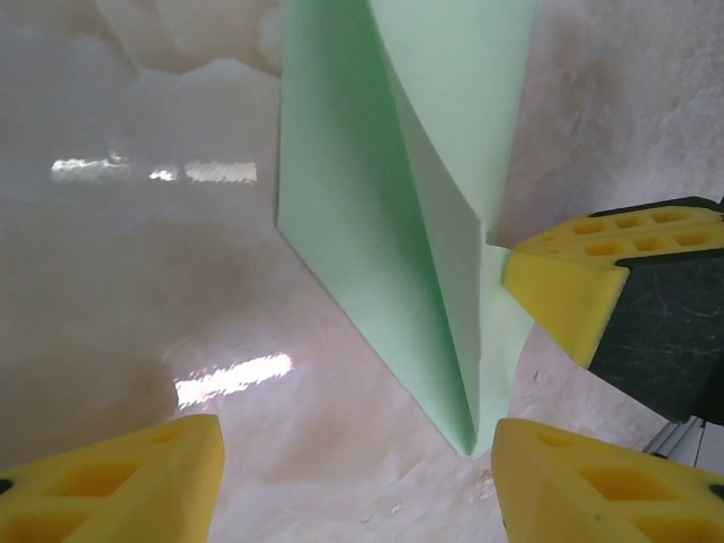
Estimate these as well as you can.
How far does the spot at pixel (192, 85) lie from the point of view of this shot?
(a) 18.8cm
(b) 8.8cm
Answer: b
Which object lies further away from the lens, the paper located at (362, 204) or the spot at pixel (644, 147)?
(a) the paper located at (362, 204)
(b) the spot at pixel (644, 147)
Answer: b
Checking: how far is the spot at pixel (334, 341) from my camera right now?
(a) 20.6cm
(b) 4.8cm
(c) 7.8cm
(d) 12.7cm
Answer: d
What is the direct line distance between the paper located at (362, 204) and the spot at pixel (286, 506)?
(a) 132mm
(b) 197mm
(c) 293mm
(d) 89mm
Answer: d
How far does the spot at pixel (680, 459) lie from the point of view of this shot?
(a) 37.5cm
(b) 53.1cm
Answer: b
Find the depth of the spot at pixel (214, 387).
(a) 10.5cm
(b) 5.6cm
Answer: a
